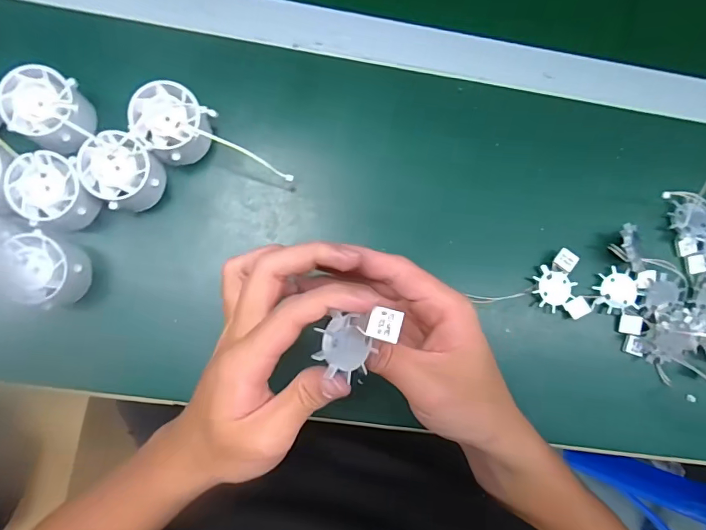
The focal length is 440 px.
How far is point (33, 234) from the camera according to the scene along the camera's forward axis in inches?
12.39

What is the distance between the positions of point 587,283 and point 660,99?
0.520 feet

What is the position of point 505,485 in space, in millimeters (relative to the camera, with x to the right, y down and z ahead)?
(97, 142, 264)

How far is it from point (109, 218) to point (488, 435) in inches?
12.79

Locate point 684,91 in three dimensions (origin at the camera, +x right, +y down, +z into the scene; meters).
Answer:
(0.268, -0.137, 0.371)

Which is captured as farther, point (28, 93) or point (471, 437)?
point (28, 93)

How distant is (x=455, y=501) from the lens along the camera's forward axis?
0.920ft

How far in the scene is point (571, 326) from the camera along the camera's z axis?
0.371 m

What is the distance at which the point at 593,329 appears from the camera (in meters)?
0.379

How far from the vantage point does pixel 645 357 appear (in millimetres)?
368

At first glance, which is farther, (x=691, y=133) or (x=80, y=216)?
(x=691, y=133)

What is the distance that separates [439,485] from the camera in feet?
0.941

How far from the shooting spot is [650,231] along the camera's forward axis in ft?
1.267

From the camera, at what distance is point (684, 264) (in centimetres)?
38.2

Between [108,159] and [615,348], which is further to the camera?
[615,348]

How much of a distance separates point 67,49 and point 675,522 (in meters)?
1.455

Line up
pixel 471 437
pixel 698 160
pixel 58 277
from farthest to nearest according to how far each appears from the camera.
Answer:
pixel 698 160 → pixel 58 277 → pixel 471 437

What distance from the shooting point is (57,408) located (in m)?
0.712

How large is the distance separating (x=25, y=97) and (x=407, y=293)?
0.303 metres

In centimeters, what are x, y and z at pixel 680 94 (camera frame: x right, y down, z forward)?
(26.5, -13.5, 37.1)

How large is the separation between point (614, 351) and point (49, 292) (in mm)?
461

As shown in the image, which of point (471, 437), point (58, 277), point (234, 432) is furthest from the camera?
point (58, 277)

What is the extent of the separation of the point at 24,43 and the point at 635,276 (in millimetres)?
535
